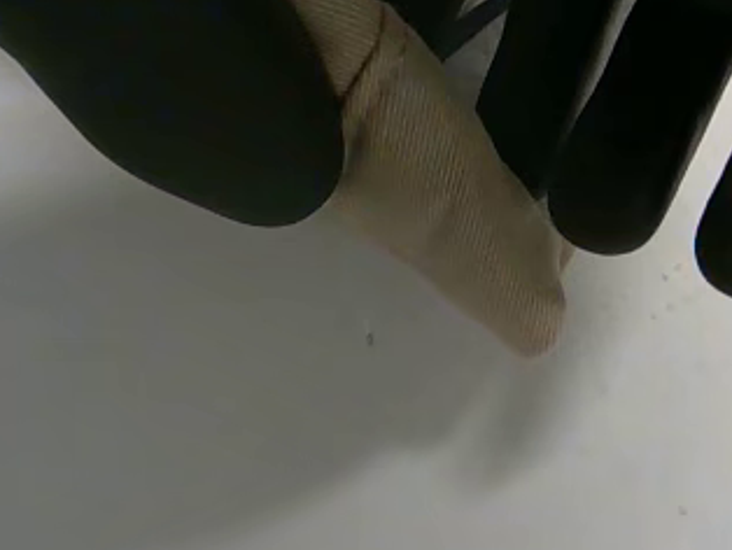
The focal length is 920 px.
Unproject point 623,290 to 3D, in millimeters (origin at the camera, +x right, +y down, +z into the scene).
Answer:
(56, 3, 195)

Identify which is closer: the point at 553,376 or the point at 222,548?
the point at 222,548

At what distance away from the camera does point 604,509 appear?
167 mm

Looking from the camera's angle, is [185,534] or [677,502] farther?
[677,502]

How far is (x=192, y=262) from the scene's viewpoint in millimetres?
154

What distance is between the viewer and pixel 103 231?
15.0 centimetres

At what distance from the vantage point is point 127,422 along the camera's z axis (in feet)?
0.45

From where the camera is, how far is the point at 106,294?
0.14 m

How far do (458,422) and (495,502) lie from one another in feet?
0.05

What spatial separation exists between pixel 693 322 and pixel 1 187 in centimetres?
14.1

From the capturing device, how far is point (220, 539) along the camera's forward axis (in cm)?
13.7

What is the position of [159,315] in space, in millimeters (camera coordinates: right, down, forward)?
(-32, 6, 147)

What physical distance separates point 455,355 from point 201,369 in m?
0.05

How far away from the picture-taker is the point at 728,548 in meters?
0.18

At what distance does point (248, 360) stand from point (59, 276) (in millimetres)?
31

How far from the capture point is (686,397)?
18.8 cm
